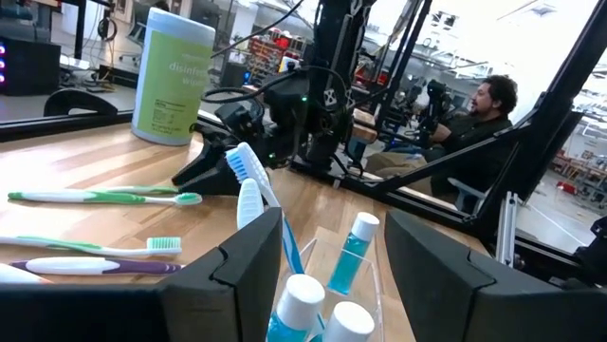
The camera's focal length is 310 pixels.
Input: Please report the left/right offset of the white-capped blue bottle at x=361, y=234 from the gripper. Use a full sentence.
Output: The arm's lateral step to align the jaws with the white-capped blue bottle at x=361, y=234 is 5.1 cm to the right.
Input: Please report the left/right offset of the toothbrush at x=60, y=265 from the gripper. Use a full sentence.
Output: The arm's lateral step to align the jaws with the toothbrush at x=60, y=265 is 22.7 cm to the left.
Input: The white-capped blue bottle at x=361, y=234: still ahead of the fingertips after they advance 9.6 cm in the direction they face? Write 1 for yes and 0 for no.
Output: 1
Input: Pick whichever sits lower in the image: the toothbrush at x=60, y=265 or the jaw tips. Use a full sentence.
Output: In the image, the toothbrush at x=60, y=265 appears lower than the jaw tips.
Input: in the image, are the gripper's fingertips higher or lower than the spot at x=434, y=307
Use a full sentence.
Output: The gripper's fingertips are higher in the image.
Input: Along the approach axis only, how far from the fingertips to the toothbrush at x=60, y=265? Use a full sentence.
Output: Ignoring sideways offset, the toothbrush at x=60, y=265 is ahead of the fingertips along the gripper's pointing direction by 12.7 cm.
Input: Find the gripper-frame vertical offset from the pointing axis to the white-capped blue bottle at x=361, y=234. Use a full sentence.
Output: The up/down move of the end effector in its own frame that lines it up with the white-capped blue bottle at x=361, y=234 is 12.2 cm down.
